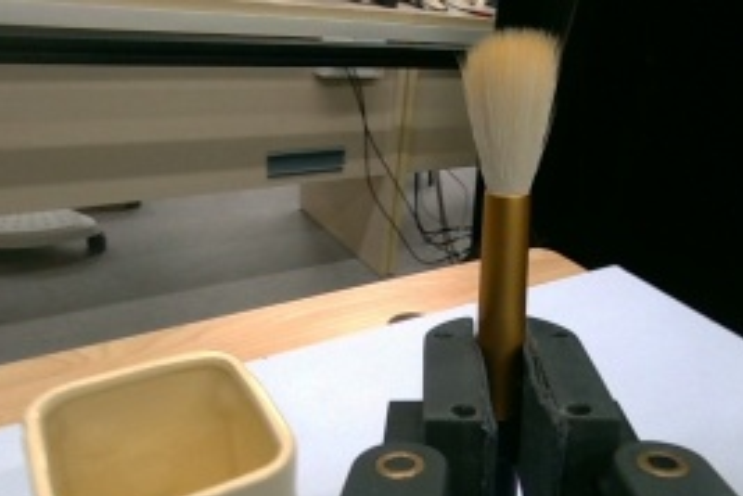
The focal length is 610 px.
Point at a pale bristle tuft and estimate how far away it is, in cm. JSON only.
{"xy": [510, 68], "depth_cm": 8.5}
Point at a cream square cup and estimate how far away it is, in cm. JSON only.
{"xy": [157, 438], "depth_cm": 26.4}
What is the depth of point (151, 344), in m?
0.469
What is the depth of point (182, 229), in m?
1.914
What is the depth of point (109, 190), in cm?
129.2
